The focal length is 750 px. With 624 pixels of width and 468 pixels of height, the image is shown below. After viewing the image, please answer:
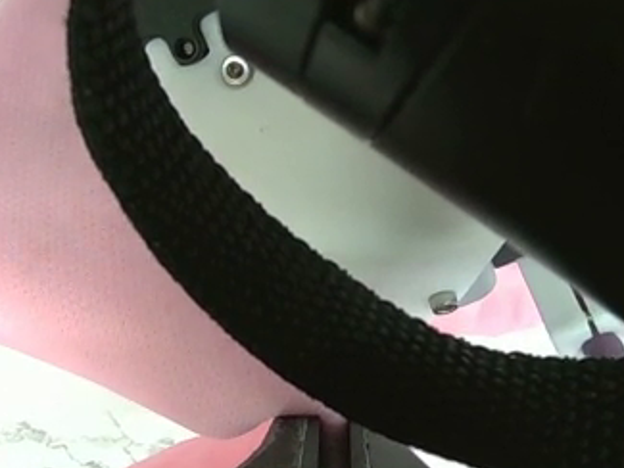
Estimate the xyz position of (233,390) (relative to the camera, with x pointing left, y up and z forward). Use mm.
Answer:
(15, -31, 146)

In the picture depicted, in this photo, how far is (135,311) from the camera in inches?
5.69

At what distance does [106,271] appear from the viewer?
0.144 metres

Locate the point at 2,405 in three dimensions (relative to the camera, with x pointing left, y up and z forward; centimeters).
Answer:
(12.0, -6.7, 29.3)

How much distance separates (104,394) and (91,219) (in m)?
0.186

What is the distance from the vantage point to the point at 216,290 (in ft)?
0.267

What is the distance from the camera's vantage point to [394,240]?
5.50 inches

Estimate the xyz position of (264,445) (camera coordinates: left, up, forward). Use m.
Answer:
(0.006, -0.029, 0.101)

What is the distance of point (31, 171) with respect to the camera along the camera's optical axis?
0.480 feet

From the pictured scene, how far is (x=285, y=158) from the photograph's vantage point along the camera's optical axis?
139 millimetres

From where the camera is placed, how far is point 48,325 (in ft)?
0.480

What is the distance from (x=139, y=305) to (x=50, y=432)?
0.629 feet

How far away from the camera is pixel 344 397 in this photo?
0.258 ft

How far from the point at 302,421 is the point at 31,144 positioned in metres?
0.077

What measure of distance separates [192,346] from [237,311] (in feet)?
0.221

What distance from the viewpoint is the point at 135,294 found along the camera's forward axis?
144mm

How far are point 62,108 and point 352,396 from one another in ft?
0.326
